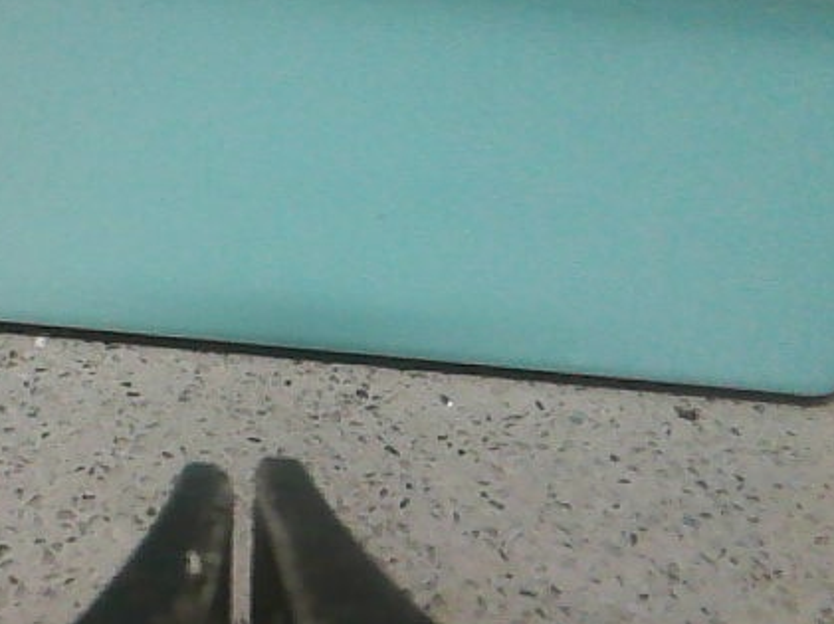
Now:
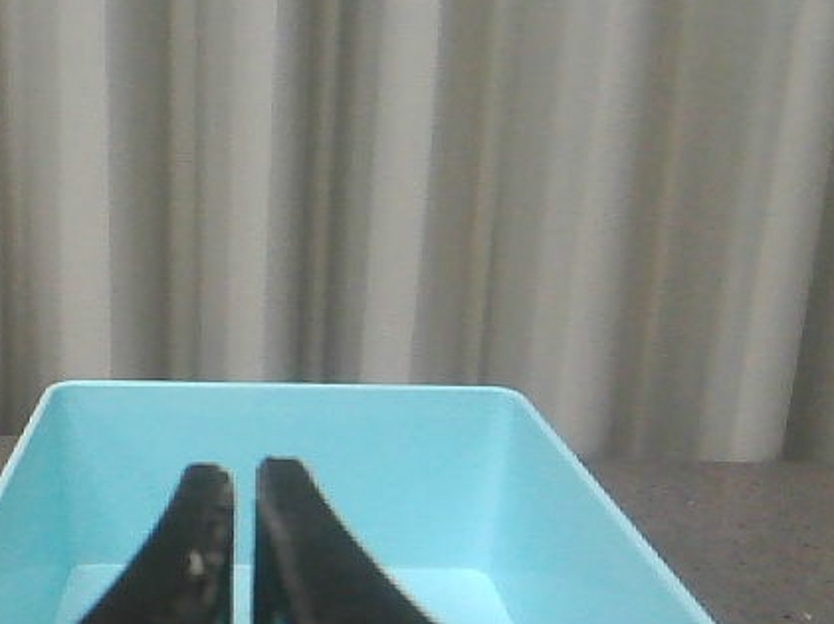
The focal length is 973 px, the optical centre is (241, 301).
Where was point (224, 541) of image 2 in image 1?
on the gripper
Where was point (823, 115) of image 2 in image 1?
out of view
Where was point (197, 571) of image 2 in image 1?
on the gripper
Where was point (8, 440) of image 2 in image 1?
out of view
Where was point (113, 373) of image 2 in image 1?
out of view
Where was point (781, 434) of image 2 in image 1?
out of view
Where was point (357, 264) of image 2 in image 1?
out of view
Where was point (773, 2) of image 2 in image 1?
out of view
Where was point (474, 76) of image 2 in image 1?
out of view
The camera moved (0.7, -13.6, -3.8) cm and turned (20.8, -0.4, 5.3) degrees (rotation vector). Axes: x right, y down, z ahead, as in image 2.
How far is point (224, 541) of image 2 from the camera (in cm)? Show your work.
In image 1: it moves with the camera, so can't triangulate
Estimated depth: about 9.2 cm
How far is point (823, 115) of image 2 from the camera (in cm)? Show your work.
In image 1: out of view, so can't triangulate
Estimated depth: about 63.3 cm
